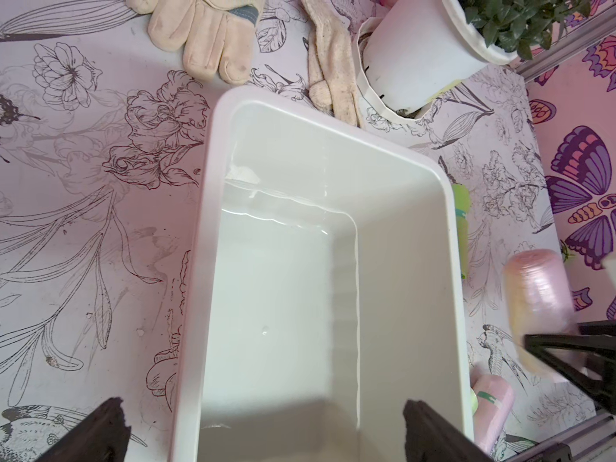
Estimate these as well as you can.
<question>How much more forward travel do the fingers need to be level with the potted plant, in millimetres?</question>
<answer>338 millimeters</answer>
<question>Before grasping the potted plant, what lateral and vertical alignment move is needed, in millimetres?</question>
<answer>193 millimeters to the right, 141 millimeters up</answer>
